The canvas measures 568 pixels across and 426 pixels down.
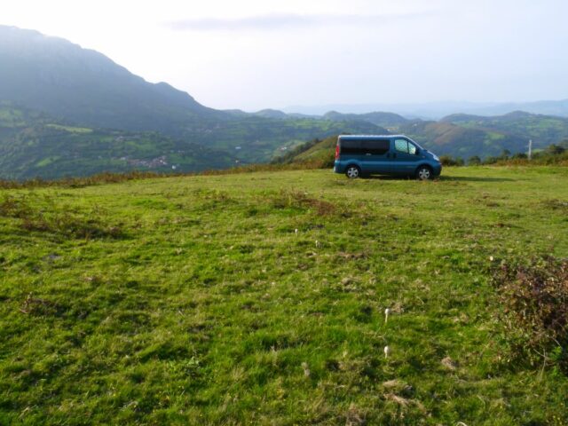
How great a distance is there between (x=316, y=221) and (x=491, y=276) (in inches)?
235

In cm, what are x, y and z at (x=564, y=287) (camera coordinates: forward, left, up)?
(630, -435, -115)

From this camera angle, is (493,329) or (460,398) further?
(493,329)

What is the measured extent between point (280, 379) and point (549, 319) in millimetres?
3925

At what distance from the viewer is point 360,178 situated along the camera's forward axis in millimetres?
28109

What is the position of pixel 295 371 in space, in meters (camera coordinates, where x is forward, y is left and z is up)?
(5.49, -0.16, -2.14)

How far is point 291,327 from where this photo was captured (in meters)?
6.59

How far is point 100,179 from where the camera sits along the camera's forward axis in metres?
29.4

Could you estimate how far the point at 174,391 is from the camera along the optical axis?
5.00m

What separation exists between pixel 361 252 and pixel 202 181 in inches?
797

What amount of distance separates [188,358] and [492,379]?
4.17m

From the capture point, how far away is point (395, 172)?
91.8 feet

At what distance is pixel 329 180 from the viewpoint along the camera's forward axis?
27.1 metres

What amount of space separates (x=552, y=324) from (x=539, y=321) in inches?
6.3

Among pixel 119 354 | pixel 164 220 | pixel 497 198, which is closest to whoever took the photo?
pixel 119 354

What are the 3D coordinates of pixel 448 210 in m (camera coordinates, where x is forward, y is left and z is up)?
(16.92, -6.86, 0.09)

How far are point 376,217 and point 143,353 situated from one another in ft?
33.5

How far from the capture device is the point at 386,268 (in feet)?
31.0

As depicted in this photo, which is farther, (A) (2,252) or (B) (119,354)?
(A) (2,252)

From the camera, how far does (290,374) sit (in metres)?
5.45

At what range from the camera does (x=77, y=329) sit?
246 inches

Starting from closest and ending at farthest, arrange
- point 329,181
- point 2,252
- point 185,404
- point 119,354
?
point 185,404 < point 119,354 < point 2,252 < point 329,181

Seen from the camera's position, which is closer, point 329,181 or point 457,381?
point 457,381
